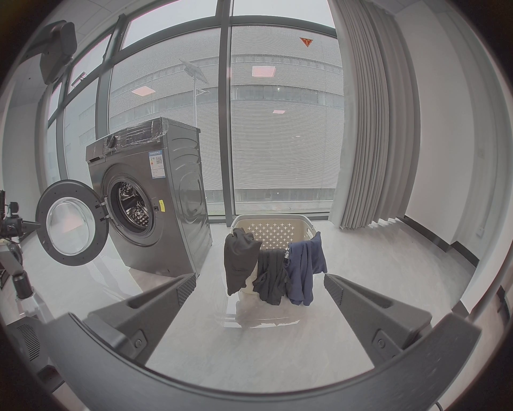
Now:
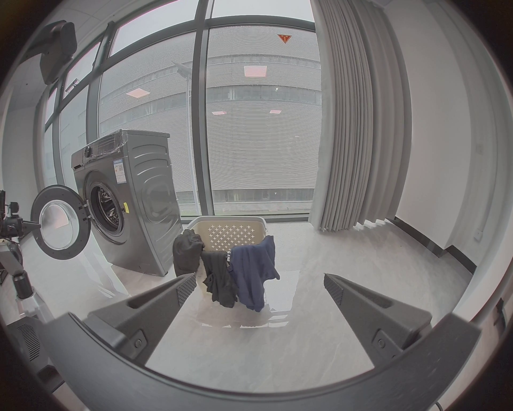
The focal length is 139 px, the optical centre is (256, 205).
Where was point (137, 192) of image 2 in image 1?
[175, 189]
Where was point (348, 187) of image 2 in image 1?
[367, 187]
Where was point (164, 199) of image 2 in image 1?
[197, 197]
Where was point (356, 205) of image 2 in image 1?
[373, 204]
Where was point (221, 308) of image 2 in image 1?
[267, 307]
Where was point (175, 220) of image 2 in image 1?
[204, 220]
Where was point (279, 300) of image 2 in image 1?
[320, 293]
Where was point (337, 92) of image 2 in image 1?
[359, 98]
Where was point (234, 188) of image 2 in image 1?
[257, 187]
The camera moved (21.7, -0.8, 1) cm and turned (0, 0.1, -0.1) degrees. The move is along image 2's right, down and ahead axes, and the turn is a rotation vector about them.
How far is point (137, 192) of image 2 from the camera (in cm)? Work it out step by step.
In image 1: (175, 189)
Lens distortion: too large to triangulate
Estimated depth ≈ 53.7 cm
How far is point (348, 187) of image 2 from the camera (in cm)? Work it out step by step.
In image 1: (367, 187)
Lens distortion: too large to triangulate
Estimated depth ≈ 102.7 cm
